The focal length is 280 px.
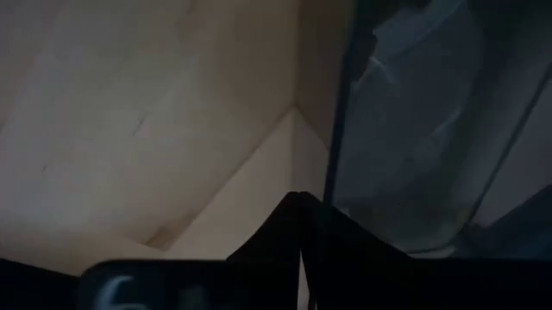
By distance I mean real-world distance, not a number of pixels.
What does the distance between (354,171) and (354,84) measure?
0.054m

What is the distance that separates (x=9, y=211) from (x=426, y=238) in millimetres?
256

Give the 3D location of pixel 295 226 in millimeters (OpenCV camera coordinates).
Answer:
(5, 19, 77)

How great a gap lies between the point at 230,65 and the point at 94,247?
12.6 cm

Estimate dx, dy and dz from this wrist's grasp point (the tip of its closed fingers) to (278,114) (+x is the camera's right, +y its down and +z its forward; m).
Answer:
(-0.010, -0.040, 0.030)

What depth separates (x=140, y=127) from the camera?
0.126 m

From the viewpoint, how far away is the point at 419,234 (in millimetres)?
208

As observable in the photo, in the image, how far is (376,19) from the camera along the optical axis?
4.91 inches

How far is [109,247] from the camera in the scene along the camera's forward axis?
0.516 ft

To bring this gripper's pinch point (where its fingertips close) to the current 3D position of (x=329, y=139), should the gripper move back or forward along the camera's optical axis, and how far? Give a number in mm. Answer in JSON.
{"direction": "forward", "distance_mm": 44}

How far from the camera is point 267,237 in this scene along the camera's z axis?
67 millimetres

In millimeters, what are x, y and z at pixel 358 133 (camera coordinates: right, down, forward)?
(44, -13, 155)

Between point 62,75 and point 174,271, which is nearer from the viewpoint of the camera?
point 174,271

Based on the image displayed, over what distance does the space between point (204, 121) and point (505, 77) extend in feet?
0.531

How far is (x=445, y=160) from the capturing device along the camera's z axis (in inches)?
6.85

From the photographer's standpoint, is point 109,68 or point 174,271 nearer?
point 174,271

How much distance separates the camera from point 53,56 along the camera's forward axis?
4.11 inches

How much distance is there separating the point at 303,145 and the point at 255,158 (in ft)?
0.087

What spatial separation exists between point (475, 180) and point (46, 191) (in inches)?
9.83

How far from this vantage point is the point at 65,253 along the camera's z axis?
0.152 m

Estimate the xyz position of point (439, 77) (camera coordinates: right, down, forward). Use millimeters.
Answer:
(84, -42, 145)

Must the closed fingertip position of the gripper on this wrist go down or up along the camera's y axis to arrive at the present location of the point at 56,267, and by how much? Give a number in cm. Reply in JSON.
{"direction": "down", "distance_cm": 4.3}

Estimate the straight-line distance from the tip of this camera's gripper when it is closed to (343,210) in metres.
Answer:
0.082

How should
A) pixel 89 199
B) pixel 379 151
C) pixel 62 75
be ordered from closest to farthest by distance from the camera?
pixel 62 75 < pixel 89 199 < pixel 379 151

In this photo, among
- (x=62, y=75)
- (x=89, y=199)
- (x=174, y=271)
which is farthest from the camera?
(x=89, y=199)

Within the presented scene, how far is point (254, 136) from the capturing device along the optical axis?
5.61 inches

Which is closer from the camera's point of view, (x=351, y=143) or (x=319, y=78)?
(x=319, y=78)
